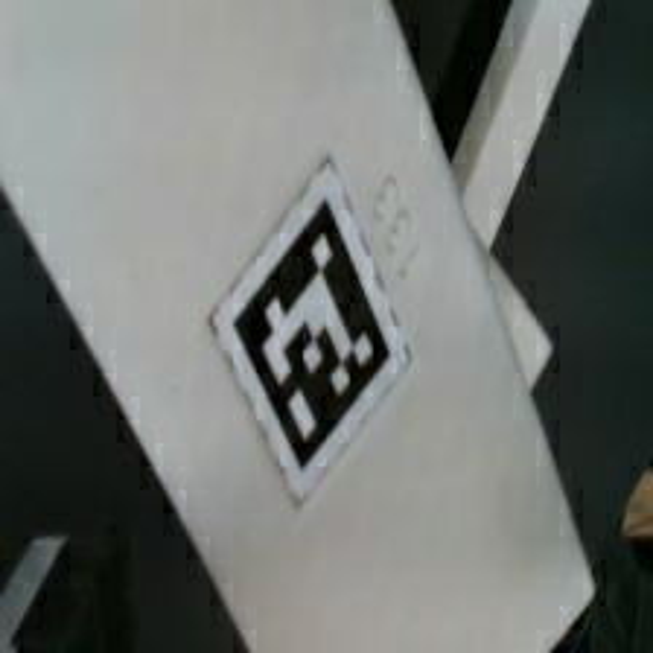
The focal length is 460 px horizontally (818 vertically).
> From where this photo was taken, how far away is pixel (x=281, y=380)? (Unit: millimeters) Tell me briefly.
It's 81 mm away.
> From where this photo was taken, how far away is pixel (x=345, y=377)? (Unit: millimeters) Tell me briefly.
It's 82 mm away.
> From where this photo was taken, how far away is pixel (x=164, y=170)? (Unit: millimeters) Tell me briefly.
It's 74 mm away.
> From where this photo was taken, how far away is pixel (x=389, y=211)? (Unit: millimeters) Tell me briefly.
It's 78 mm away.
